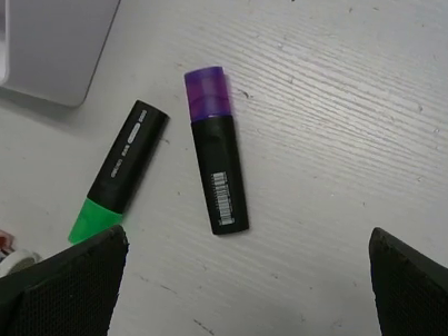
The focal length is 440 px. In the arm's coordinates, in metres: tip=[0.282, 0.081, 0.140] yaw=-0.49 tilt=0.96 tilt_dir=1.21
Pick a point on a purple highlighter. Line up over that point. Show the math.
Purple highlighter: at (215, 155)
Spot straight below the gripper: (291, 226)
Error right in the image ≈ -0.046 m
Error up in the image ≈ 0.044 m
Image right, in the arm's axes = (cos(yaw), sin(yaw)) = (cos(-0.49), sin(-0.49)) = (0.882, -0.471)
Image up, in the arm's axes = (-sin(yaw), cos(yaw)) = (0.471, 0.882)
Move = error right * image right + error up * image up = -0.046 * (0.882, -0.471) + 0.044 * (0.471, 0.882) = (-0.020, 0.060) m
Goal = tip + move = (0.282, 0.081) + (-0.020, 0.060) = (0.262, 0.141) m
Distance to move = sqrt((-0.020)^2 + 0.060^2) = 0.063 m
Lined up before moving (within 0.02 m)? 0.063 >= 0.02, so no
